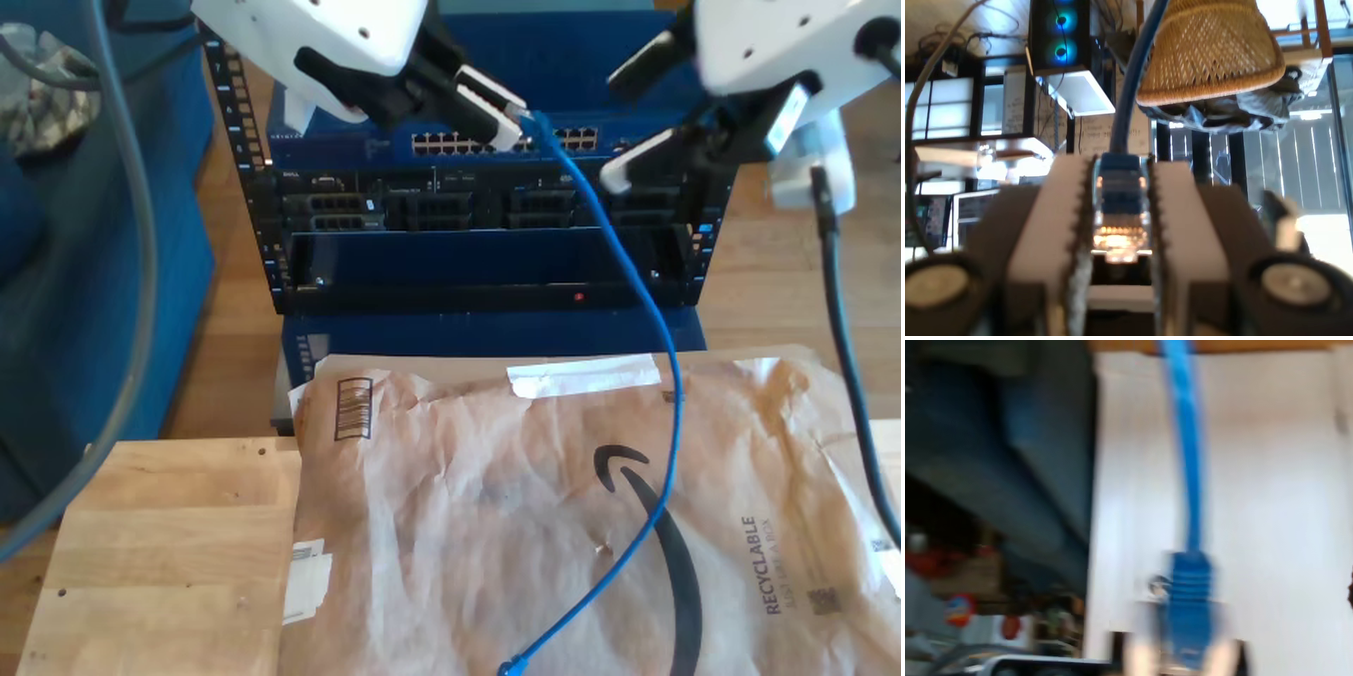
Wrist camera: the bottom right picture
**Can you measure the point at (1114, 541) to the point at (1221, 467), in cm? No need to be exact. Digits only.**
46

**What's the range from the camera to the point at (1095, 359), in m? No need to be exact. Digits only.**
1.90

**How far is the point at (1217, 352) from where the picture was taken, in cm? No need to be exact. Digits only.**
188

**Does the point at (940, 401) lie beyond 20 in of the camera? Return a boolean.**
True

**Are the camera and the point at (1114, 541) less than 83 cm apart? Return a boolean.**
False

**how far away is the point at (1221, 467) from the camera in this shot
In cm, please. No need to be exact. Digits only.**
171

